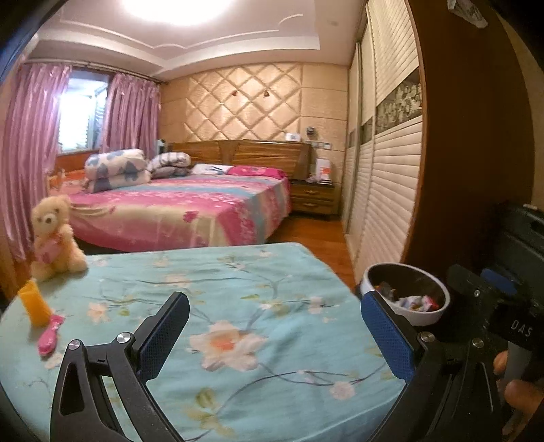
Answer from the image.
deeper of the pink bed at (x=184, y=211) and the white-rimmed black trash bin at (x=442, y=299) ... the pink bed
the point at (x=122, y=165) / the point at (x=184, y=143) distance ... 1.53 meters
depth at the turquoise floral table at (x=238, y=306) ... 0.34 meters
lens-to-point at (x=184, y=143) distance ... 2.68 meters
